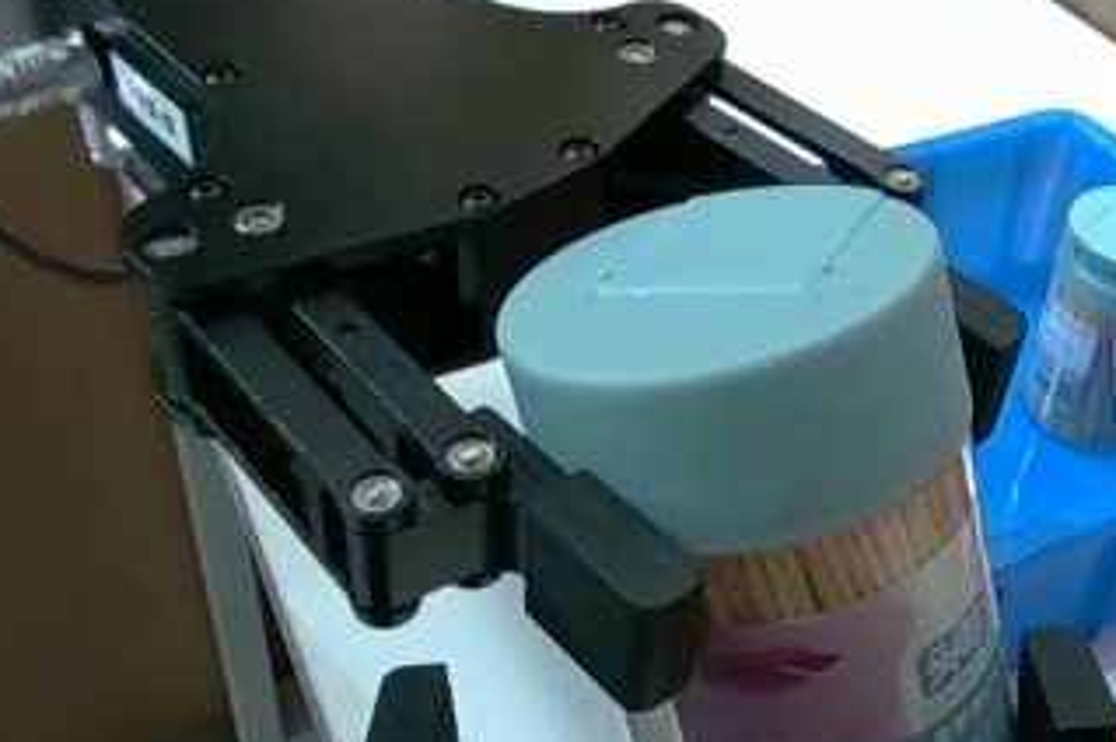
[INFO] the lid @ (x=736, y=358) distance from viewpoint: 12.9 cm.
[INFO] gripper opening for the lid @ (x=736, y=358): 4.5 cm.
